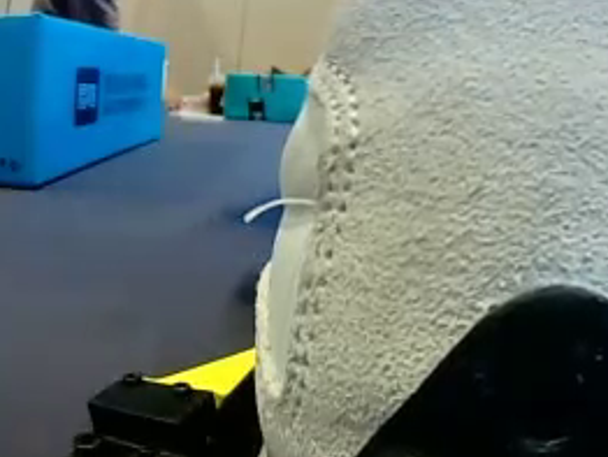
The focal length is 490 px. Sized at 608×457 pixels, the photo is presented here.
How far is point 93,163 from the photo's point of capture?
49.4cm

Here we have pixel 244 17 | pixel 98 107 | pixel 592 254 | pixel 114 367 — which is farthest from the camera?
pixel 244 17

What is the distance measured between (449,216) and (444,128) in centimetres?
1.3

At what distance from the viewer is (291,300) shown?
78 millimetres

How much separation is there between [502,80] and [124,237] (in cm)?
26.5

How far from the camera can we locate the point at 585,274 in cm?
5.8

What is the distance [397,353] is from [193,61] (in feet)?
8.662

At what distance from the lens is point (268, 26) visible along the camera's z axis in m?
2.319

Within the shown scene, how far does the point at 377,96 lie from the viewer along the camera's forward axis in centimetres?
7.3

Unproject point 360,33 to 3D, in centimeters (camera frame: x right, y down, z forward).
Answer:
(0.8, -3.2, 7.7)

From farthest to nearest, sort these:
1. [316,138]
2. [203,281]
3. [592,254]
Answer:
1. [203,281]
2. [316,138]
3. [592,254]

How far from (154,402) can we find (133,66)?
56.5 cm

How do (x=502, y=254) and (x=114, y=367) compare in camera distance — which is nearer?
(x=502, y=254)

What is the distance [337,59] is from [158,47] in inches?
25.70

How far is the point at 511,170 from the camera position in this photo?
2.47 inches

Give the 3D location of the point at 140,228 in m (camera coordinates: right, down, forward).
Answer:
(-0.107, 0.002, 0.307)

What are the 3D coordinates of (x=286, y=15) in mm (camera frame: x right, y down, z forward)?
(-129, -1036, 2279)

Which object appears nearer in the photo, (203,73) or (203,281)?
(203,281)

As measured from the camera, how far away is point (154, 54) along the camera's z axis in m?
0.638

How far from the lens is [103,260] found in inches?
9.88

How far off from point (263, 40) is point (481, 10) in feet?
8.064

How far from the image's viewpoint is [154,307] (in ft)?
0.680
